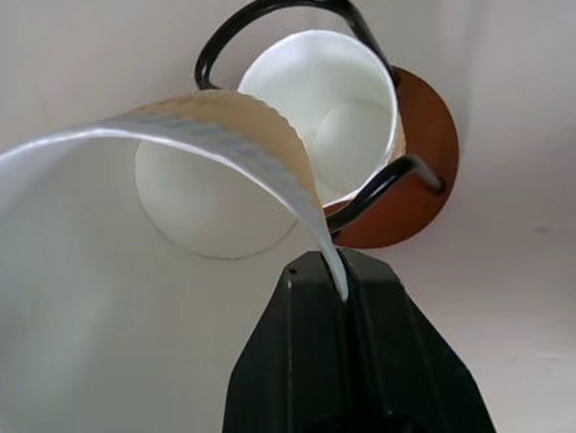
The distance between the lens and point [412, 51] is 29.3 cm.
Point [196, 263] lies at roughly 17.0 cm from the camera.
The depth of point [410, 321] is 6.9 cm.
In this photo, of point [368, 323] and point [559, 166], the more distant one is point [559, 166].
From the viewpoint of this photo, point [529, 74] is 27.3 cm away.
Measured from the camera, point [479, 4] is 28.1 cm away.
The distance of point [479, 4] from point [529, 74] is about 4.7 cm.
